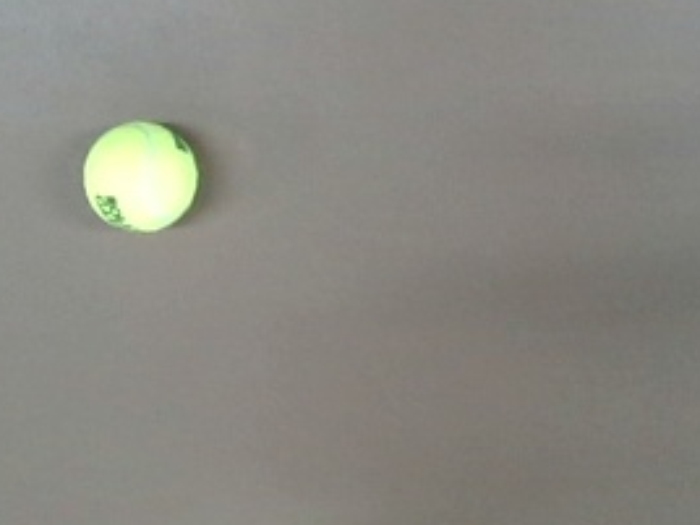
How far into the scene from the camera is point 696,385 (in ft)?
2.280

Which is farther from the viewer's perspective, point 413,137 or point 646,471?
point 646,471

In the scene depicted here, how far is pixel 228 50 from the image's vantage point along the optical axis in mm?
638

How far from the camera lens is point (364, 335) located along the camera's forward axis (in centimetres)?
68.3

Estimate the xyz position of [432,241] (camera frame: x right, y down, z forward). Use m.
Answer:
(0.054, -0.015, 0.669)

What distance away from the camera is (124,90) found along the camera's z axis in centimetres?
64.2

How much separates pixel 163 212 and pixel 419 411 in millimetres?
224

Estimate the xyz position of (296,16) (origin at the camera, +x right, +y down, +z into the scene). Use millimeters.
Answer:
(-34, -156, 634)

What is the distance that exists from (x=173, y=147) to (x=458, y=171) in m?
0.184

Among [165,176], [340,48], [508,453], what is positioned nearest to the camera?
[165,176]

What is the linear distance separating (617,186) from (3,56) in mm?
405

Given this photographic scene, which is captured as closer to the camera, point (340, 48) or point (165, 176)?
point (165, 176)

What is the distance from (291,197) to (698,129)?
0.269 m

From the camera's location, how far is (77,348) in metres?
0.681

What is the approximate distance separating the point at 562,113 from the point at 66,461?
407 mm

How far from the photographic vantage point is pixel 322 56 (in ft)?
2.099

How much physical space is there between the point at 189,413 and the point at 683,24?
16.29 inches

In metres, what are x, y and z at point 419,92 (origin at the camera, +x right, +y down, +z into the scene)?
(0.044, -0.110, 0.646)

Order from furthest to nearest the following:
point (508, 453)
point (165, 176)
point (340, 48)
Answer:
1. point (508, 453)
2. point (340, 48)
3. point (165, 176)

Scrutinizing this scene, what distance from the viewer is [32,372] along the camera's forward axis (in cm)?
68.4

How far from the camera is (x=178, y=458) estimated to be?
2.297ft

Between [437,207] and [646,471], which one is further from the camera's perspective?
[646,471]

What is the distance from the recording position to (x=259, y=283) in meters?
0.673
